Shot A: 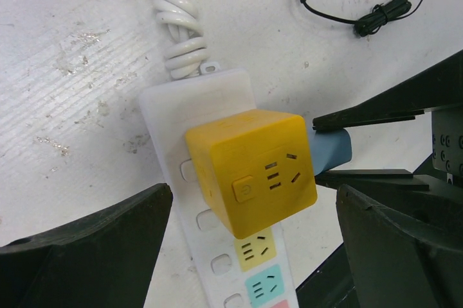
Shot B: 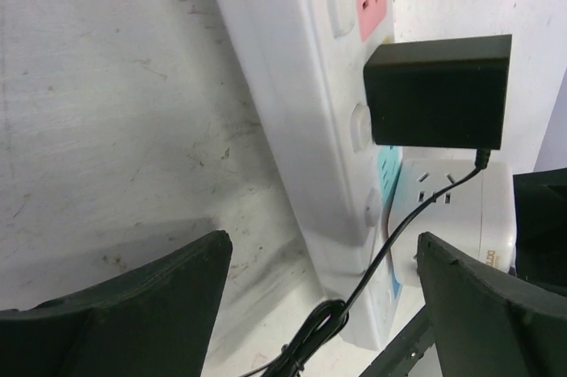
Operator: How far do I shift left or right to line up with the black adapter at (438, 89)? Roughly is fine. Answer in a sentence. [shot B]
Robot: The left/right displacement of the black adapter at (438, 89) relative to the tool tip is 4 cm to the right.
